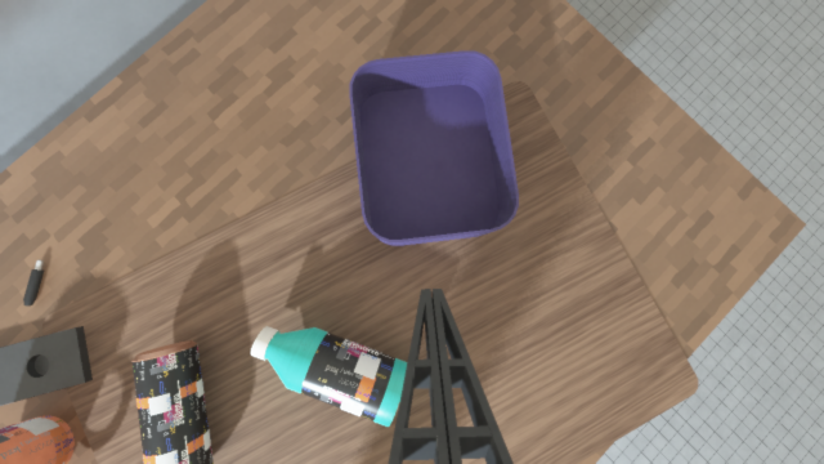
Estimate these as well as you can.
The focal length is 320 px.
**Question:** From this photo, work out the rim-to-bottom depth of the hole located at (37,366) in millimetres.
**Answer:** Approximately 8 millimetres.

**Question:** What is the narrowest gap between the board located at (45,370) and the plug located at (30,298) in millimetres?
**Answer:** Approximately 36 millimetres.

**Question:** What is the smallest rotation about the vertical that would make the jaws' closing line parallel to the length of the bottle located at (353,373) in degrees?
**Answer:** Approximately 21°.

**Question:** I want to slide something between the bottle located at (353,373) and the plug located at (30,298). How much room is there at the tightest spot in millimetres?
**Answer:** Approximately 261 millimetres.

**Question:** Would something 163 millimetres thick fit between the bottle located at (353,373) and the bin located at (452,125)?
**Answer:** No.

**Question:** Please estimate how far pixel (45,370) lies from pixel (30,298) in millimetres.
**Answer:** Approximately 80 millimetres.

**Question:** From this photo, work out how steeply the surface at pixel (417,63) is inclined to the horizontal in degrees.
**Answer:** Approximately 88°.

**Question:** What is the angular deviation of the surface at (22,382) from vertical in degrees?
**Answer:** Approximately 90°.

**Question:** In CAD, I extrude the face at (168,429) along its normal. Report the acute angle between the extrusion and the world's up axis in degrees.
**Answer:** Approximately 24°.

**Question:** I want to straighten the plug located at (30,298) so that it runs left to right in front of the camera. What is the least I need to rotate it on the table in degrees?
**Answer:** Approximately 80°.

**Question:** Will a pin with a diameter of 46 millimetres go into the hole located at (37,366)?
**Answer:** No.

